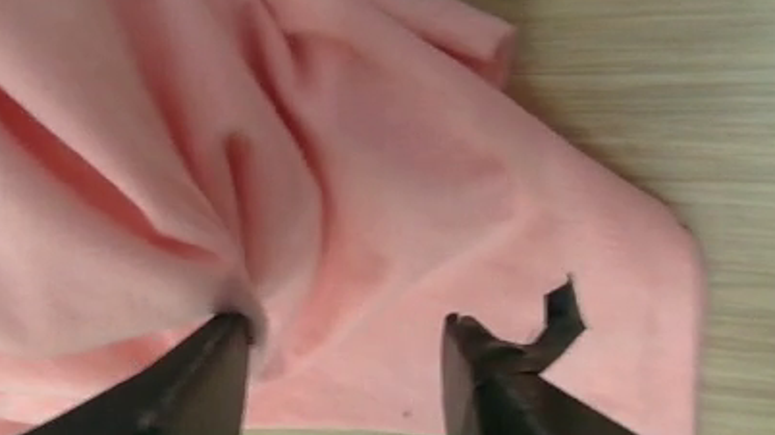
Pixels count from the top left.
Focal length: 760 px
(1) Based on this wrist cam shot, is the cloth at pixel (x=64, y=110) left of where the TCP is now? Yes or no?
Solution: Yes.
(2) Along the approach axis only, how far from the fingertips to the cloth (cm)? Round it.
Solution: 2cm.
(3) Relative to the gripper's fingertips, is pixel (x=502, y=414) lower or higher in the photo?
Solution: Lower.
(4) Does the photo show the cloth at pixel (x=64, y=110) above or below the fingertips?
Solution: Above.
